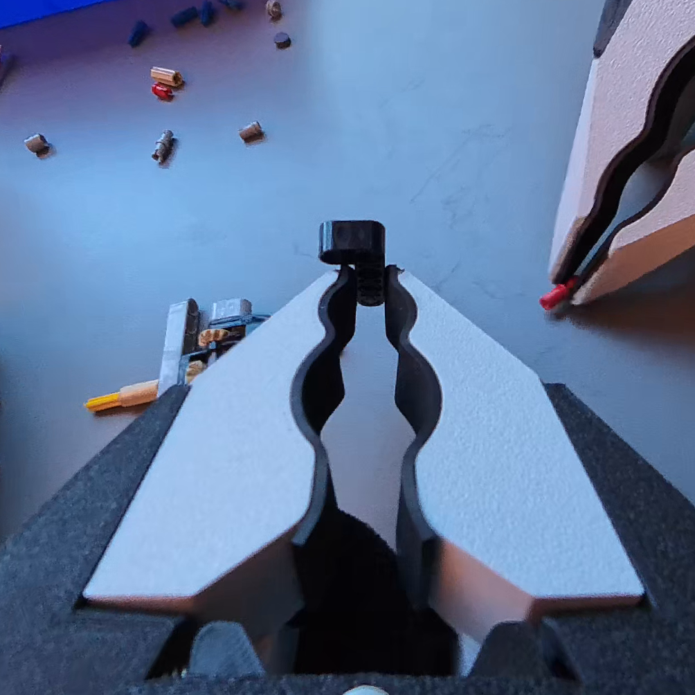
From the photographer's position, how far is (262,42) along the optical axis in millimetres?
286

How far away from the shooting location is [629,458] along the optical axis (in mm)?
80

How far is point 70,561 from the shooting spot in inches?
2.76

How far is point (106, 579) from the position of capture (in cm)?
6.8

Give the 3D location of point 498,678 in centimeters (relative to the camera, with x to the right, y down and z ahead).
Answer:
(1.5, 3.1, 5.3)

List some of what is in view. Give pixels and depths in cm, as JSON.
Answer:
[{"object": "red pin", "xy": [554, 296], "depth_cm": 17.0}, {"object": "black L-shaped Lego beam", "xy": [353, 240], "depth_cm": 12.5}, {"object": "sub-assembly", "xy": [207, 337], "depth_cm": 19.4}]

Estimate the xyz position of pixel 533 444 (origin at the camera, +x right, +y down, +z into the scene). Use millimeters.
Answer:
(29, 14, 84)

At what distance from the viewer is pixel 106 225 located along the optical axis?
254 mm

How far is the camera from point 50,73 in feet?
1.077

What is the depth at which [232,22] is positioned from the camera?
30.2 centimetres

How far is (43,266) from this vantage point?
0.253 meters
